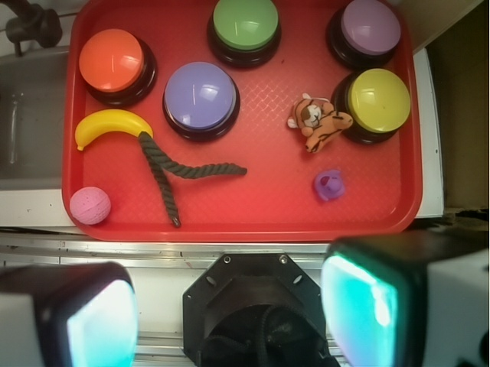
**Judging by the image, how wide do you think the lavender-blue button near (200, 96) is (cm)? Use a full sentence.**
Measured across, the lavender-blue button near (200, 96) comes to 7.6 cm.

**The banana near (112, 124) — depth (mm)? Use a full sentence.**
The banana near (112, 124) appears at a camera distance of 275 mm.

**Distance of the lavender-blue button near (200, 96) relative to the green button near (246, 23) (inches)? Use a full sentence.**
As the crow flies, the green button near (246, 23) to the lavender-blue button near (200, 96) is 3.9 in.

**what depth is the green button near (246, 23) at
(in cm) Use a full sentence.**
Looking through the camera, the green button near (246, 23) is about 26.9 cm away.

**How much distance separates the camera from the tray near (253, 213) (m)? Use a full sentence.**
Looking through the camera, the tray near (253, 213) is about 0.291 m away.

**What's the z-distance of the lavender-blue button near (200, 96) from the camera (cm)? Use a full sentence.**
Looking through the camera, the lavender-blue button near (200, 96) is about 25.9 cm away.

